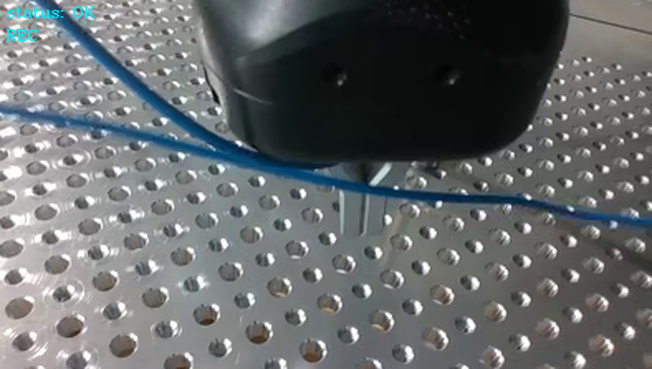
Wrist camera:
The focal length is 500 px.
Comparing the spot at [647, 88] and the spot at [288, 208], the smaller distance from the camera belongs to the spot at [288, 208].
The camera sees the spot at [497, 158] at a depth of 25.9 cm.
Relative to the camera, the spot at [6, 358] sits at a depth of 16.0 cm.
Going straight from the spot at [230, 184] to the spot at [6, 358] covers 10.5 cm.
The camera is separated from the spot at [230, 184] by 22.6 cm.
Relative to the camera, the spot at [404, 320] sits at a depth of 18.6 cm.
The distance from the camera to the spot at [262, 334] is 17.9 cm.
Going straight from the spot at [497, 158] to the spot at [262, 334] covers 15.2 cm.
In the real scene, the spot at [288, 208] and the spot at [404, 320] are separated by 6.8 cm, point to point.
